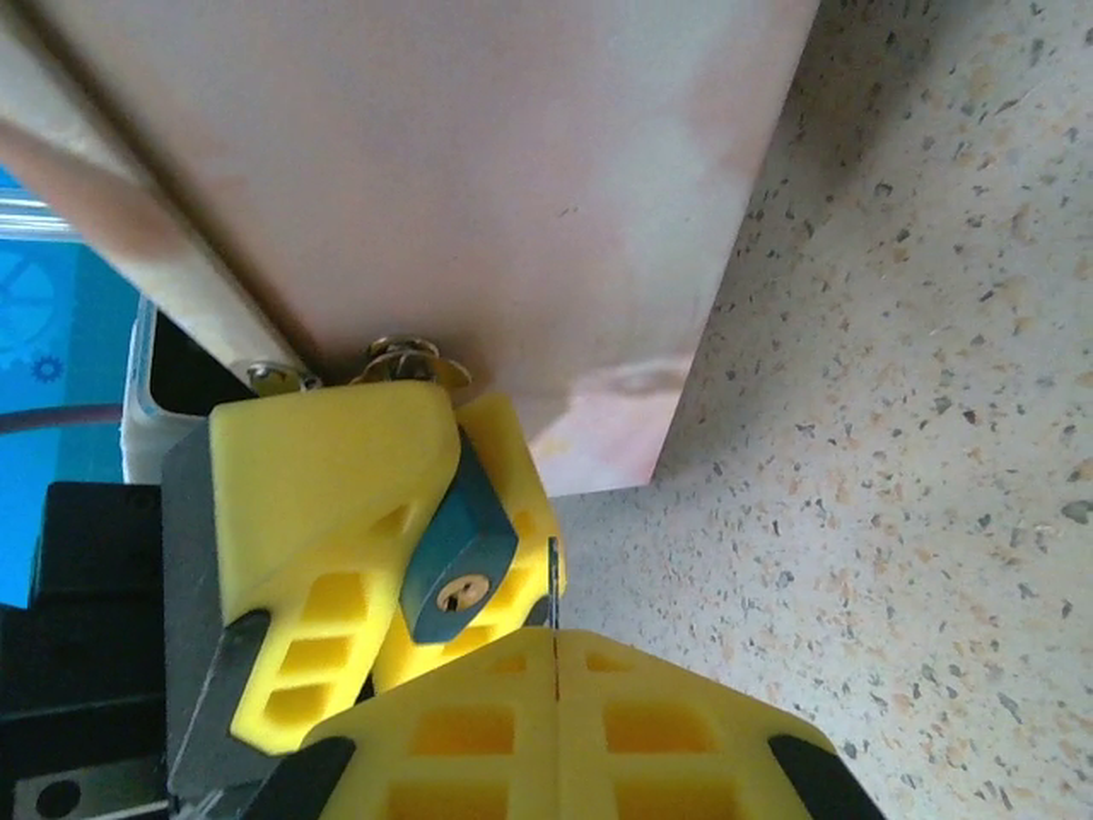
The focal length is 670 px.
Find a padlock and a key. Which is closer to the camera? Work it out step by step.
Padlock: pixel (458, 544), depth ≈ 9.1 cm
Key: pixel (555, 590), depth ≈ 11.6 cm
Depths: 9.1 < 11.6
Closer to the camera: padlock
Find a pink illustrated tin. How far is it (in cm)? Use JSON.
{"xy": [514, 205], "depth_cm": 8.6}
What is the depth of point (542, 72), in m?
0.070
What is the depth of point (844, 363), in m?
0.135
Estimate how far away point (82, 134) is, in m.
0.063
